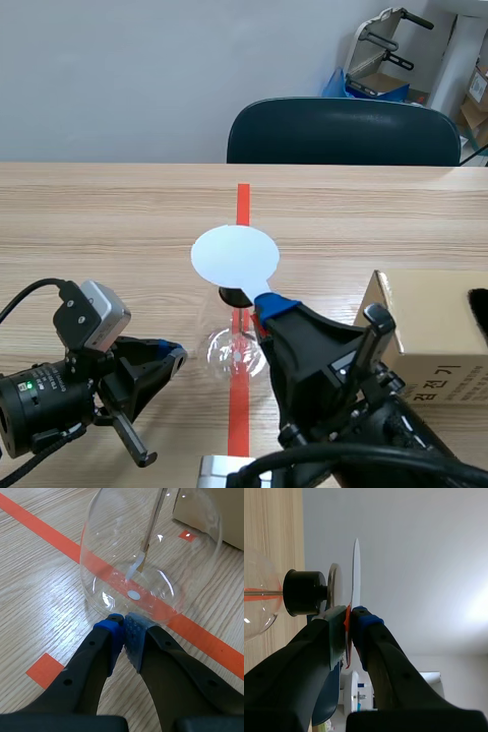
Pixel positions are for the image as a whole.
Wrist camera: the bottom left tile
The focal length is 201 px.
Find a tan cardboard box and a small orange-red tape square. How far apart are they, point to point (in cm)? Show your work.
Tan cardboard box: pixel (232, 513), depth ≈ 21.0 cm
Small orange-red tape square: pixel (45, 670), depth ≈ 14.4 cm
Gap in the image plane ≈ 23.1 cm
Depth gap = 21.0 - 14.4 = 6.6 cm
Total distance = √(gap in the image plane² + depth gap²) = √(23.1² + 6.6²) = 24.0 cm
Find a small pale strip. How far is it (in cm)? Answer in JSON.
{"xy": [134, 568], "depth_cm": 20.1}
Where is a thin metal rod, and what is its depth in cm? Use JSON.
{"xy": [157, 511], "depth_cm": 12.1}
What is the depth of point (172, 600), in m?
0.184
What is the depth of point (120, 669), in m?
0.147
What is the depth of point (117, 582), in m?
0.190
